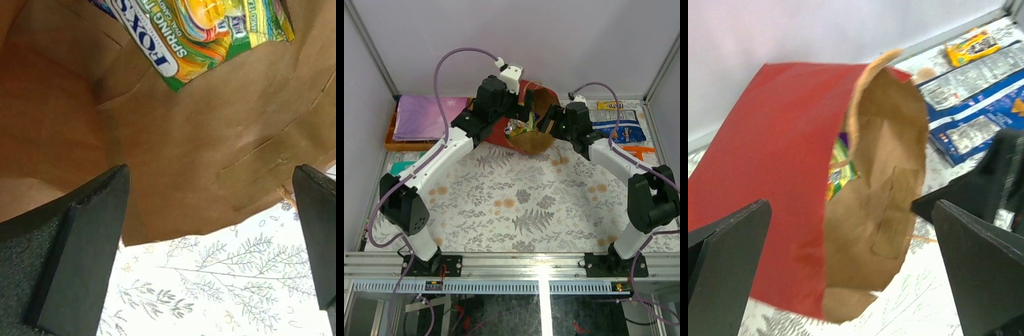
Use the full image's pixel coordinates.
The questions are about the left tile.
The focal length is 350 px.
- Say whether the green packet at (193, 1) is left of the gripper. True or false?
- true
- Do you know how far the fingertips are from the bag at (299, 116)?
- 157 mm
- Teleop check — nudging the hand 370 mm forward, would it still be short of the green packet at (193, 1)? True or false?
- false
